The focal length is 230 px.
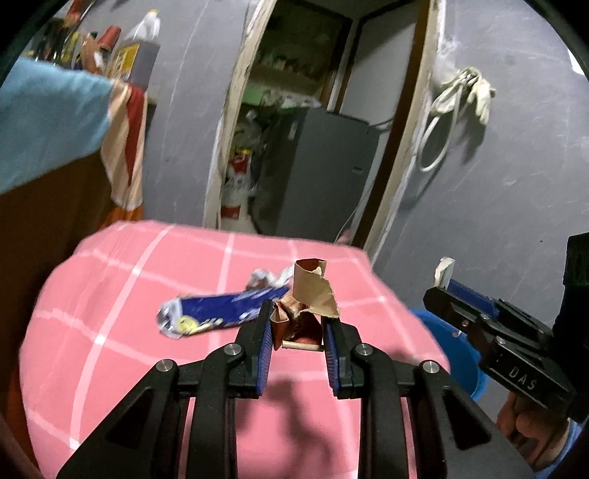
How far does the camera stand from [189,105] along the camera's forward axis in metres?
0.50

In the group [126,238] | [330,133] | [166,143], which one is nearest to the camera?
[126,238]

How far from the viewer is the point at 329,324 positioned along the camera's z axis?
98 mm

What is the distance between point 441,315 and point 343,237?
122.7cm

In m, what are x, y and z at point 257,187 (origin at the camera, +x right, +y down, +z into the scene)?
(-0.275, -0.436, 1.570)

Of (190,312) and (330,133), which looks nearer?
(190,312)

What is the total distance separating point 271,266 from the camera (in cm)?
33.0

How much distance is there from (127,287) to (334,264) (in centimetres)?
30.1

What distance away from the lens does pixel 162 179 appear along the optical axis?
579mm

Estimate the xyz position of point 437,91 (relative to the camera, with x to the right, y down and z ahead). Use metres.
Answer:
(0.587, -0.651, 0.628)

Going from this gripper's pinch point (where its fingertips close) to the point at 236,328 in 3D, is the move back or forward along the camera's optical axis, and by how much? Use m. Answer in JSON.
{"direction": "forward", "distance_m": 0.081}

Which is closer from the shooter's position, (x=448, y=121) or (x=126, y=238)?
(x=126, y=238)

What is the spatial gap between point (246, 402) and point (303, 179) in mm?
1082

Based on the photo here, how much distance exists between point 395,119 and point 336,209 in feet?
2.02

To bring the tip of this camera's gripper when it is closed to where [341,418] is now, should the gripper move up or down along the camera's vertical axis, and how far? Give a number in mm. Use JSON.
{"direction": "down", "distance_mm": 105}

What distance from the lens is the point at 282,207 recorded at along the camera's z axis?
116.0cm

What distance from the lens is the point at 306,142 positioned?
101.2cm

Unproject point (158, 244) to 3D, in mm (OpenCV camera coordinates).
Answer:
(-190, -5, 271)

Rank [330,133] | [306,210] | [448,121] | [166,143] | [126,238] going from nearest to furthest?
[126,238]
[166,143]
[448,121]
[330,133]
[306,210]

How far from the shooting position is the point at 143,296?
0.19 meters

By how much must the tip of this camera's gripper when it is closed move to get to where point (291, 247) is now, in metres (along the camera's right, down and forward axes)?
(-0.008, -0.036, 0.265)

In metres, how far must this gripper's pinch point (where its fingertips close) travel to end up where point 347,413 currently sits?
0.11

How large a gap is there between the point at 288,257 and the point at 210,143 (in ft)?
1.51

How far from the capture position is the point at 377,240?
1001mm

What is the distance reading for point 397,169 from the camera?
86.4 cm

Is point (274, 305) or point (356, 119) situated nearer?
point (274, 305)

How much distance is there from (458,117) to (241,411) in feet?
3.67
